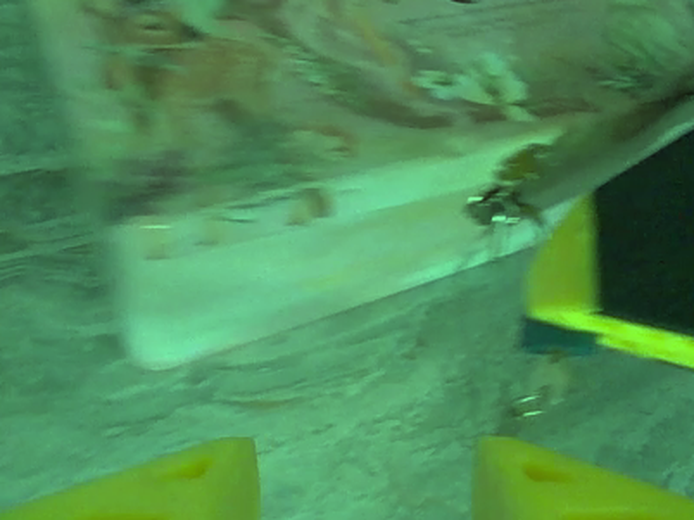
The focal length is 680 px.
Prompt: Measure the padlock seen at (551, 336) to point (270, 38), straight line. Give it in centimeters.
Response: Looks like 11.7 cm.

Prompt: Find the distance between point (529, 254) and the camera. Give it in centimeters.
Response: 28.8 cm from the camera.

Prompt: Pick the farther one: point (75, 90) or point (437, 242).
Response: Probably point (437, 242).

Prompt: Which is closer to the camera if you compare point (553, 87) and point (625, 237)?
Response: Point (625, 237) is nearer the lens.

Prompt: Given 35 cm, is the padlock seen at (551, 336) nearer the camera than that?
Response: Yes

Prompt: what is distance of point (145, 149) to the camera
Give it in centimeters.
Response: The depth is 16.4 cm.

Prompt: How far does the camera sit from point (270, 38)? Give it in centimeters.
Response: Estimated at 19.5 cm.

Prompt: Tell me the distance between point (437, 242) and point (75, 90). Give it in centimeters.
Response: The distance is about 12.3 cm.

